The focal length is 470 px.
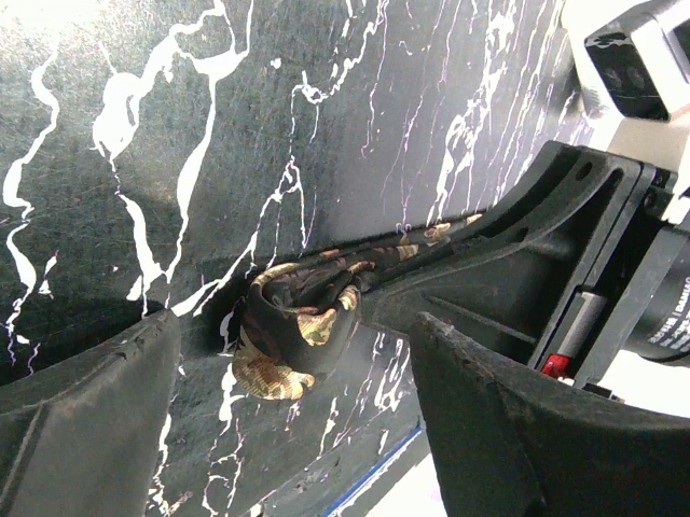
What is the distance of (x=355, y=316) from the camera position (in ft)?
0.613

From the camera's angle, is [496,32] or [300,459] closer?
[300,459]

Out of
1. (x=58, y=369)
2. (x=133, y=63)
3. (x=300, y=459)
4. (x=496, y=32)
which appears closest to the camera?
(x=58, y=369)

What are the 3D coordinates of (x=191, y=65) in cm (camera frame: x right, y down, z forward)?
(-4.1, -5.2, 12.2)

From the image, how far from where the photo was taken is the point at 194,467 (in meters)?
0.184

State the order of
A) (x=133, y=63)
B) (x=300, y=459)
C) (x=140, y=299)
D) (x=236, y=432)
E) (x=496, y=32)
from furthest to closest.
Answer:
(x=496, y=32), (x=300, y=459), (x=236, y=432), (x=140, y=299), (x=133, y=63)

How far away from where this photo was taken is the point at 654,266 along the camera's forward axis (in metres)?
0.178

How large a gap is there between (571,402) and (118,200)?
0.360 feet

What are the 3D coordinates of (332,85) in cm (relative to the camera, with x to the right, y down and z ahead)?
(-0.5, -6.5, 17.5)

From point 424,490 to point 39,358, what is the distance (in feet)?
1.808

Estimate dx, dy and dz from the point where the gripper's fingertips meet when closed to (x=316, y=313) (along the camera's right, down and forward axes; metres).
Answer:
(0.007, 0.000, 0.012)

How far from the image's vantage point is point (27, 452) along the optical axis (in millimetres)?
61

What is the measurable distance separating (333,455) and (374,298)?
153mm

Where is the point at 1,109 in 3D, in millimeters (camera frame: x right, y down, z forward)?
(-70, -30, 88)

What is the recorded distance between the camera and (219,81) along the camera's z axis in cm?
13.1

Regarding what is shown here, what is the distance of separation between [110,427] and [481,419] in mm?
73

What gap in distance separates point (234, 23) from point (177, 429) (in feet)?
0.454

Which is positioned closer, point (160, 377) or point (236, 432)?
point (160, 377)

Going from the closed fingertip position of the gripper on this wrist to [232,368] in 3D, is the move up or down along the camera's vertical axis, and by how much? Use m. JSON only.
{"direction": "down", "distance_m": 0.025}

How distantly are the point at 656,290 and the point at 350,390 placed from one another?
16.9 centimetres

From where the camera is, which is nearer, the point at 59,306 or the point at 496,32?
the point at 59,306

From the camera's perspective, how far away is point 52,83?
0.094 m

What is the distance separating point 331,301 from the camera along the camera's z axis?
0.175 meters

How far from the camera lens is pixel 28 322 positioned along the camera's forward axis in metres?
0.107

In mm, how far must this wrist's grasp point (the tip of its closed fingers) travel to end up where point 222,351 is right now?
42

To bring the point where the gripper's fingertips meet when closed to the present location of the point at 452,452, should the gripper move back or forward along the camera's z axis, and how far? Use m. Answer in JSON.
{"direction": "back", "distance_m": 0.040}

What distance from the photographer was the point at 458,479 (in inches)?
4.09
